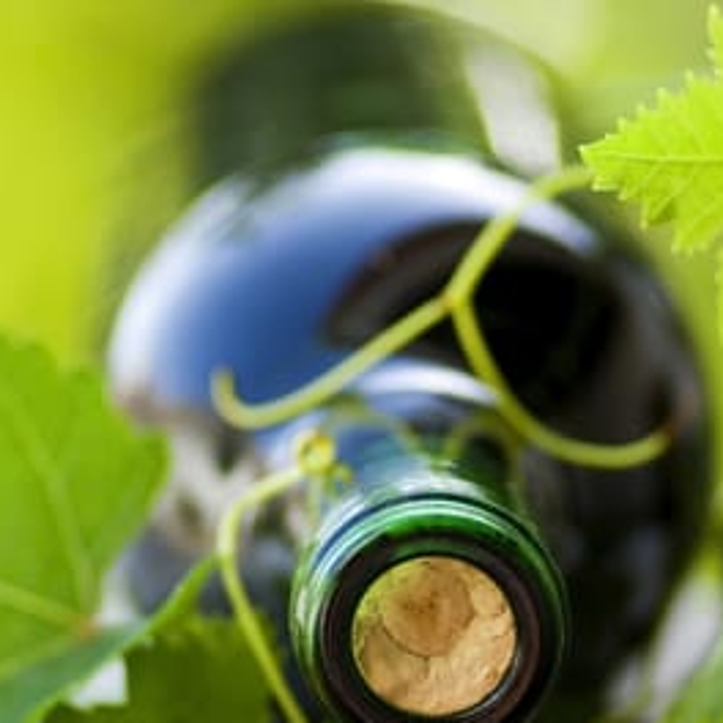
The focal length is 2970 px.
**Does the cork in bottle mouth at (x=434, y=636) measure less than 3 cm from side to side? (yes/no)**
Yes

**Give the depth of the vine stem at (x=269, y=658) relative to the camera. In centimetres, please.**
37.2 cm

